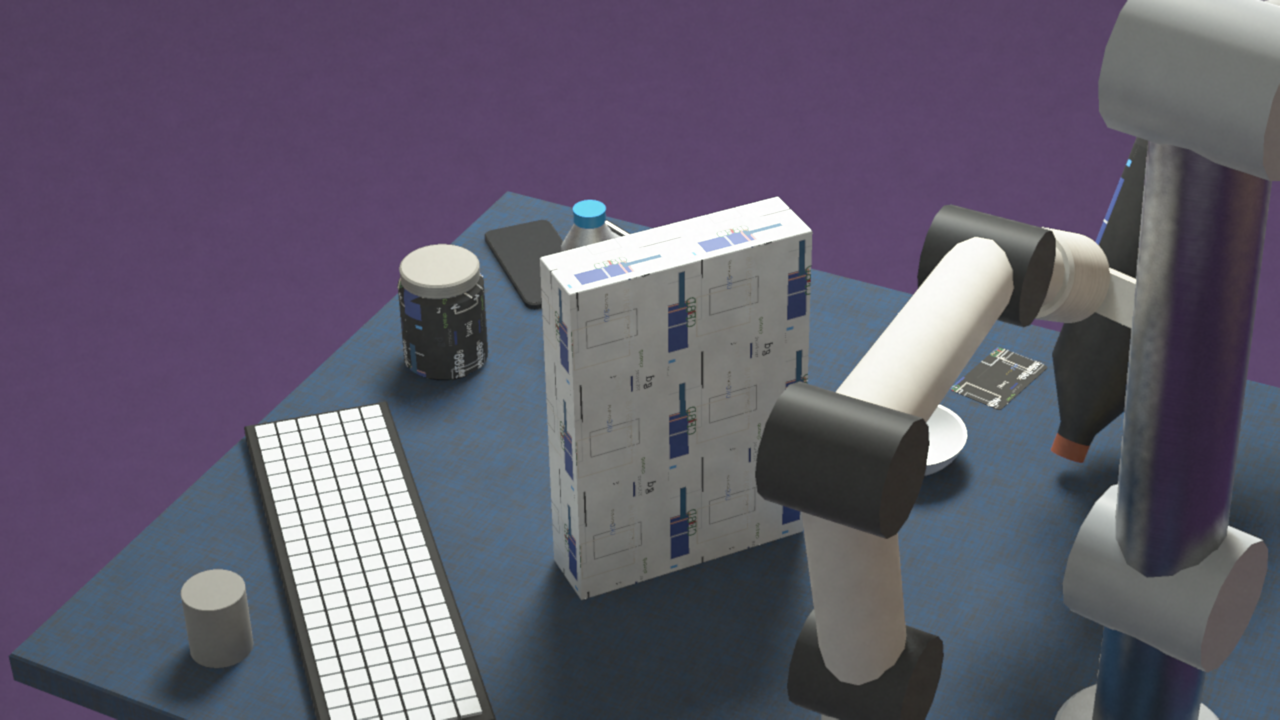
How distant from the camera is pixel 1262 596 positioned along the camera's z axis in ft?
6.26

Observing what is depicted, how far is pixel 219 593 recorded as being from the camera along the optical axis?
1838mm

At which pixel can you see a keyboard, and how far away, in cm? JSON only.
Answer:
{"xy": [363, 571], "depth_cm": 192.9}

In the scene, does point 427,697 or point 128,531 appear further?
point 128,531

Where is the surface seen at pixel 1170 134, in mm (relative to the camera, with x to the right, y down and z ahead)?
(311, -132, 1379)

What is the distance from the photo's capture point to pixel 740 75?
4411mm

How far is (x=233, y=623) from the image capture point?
183.7 cm

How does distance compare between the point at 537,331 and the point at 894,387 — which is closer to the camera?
the point at 894,387

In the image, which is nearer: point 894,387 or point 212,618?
point 894,387

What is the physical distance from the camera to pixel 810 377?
2.17m

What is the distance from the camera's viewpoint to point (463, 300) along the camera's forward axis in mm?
2126

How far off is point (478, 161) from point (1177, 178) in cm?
283.5

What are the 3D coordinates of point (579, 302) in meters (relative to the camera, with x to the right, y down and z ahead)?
(-0.045, -0.043, 1.753)

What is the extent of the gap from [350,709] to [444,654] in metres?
0.09

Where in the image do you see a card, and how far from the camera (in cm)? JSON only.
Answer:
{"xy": [999, 378], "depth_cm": 216.1}

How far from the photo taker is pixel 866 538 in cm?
146.1

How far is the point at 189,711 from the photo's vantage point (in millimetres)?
1816

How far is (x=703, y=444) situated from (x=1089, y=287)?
0.33 metres

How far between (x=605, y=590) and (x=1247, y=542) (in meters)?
0.55
